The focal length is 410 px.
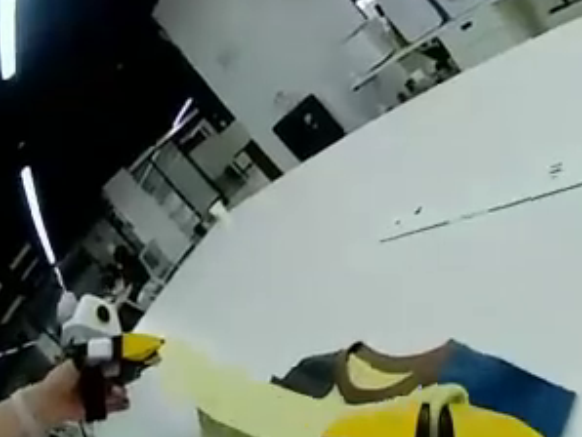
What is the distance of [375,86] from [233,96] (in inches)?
45.85

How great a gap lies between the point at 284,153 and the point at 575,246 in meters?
3.023

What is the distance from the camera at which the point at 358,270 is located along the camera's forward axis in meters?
0.521

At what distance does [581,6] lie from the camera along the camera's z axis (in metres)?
2.941

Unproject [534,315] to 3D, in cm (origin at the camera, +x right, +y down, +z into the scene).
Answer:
(16.9, 7.2, 25.1)

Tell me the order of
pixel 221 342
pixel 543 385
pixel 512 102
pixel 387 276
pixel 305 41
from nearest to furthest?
1. pixel 543 385
2. pixel 387 276
3. pixel 512 102
4. pixel 221 342
5. pixel 305 41

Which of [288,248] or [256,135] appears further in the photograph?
[256,135]

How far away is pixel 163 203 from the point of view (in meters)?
5.953

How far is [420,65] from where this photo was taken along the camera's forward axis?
2586mm

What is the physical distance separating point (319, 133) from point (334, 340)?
7.829ft

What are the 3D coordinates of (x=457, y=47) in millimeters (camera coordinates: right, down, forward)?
(854, -936, 1953)

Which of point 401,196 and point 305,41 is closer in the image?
point 401,196

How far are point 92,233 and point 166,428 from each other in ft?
18.487

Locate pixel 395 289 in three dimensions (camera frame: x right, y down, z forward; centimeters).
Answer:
(10.9, 7.6, 42.2)

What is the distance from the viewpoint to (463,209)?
0.433 m

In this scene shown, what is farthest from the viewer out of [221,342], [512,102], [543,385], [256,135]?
[256,135]

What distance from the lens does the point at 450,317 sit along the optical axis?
0.322 m

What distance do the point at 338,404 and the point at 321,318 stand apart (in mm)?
166

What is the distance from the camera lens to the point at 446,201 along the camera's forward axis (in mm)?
480

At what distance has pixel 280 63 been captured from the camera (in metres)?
2.760

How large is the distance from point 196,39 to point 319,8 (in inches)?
40.26

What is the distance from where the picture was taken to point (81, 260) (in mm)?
5415

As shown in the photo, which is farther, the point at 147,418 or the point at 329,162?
the point at 329,162
